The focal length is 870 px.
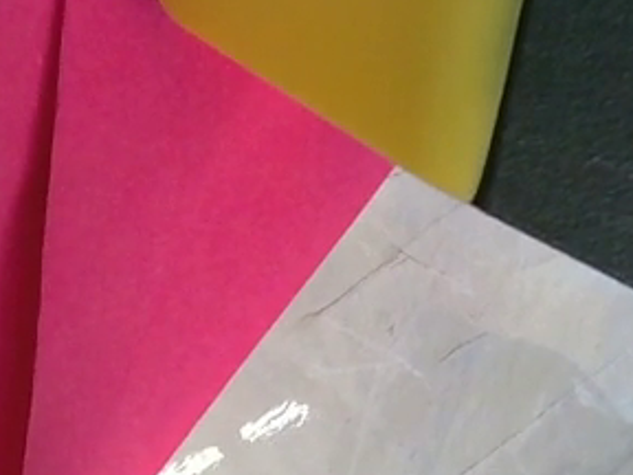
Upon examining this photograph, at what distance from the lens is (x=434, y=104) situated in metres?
0.067

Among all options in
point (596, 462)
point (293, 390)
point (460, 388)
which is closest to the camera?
point (293, 390)

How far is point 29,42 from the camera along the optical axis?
3.23 inches

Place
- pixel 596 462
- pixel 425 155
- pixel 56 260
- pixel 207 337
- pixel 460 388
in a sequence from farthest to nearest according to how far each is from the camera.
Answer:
pixel 596 462 > pixel 460 388 > pixel 207 337 > pixel 56 260 > pixel 425 155

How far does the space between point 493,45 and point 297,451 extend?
0.094 meters

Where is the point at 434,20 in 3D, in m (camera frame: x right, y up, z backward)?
(0.008, 0.015, -0.066)

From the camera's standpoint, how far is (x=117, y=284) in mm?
99

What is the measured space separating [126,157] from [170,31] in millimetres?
14

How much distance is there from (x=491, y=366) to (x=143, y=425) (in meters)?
0.108

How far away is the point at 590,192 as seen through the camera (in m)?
0.067

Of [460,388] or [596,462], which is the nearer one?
[460,388]

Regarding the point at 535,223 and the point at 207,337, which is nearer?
the point at 535,223

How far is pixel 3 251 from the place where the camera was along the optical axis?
0.085 metres

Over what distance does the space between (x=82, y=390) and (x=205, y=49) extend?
0.137ft

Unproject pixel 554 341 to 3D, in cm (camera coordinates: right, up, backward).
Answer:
(5.8, -2.7, -22.5)

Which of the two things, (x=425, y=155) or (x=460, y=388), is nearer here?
(x=425, y=155)

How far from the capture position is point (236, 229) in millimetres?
113

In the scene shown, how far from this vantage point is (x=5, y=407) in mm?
90

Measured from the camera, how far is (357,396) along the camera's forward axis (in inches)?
6.08

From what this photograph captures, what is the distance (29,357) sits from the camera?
9.1cm

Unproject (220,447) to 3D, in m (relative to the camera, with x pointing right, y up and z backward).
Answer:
(-0.014, -0.031, -0.126)

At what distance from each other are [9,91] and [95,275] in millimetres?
24

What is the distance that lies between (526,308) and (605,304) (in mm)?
52
